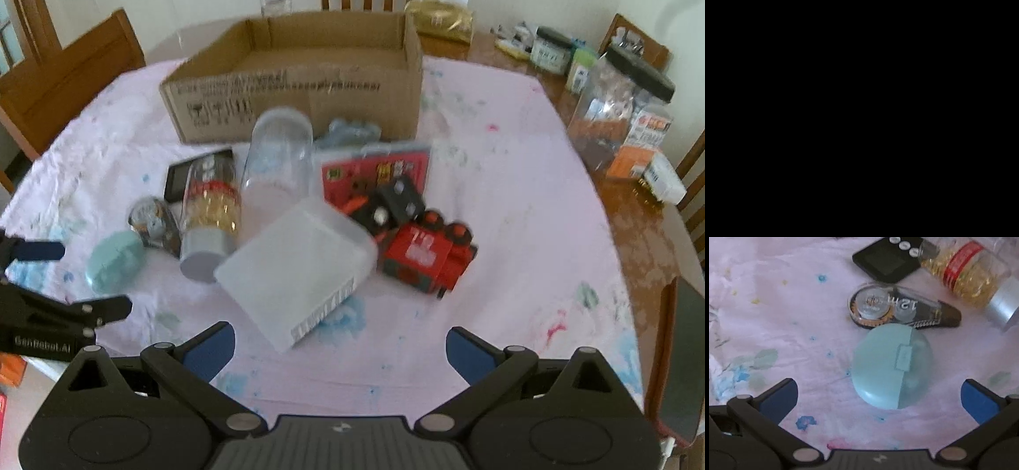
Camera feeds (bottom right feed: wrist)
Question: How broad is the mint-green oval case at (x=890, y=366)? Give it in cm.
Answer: 5.1

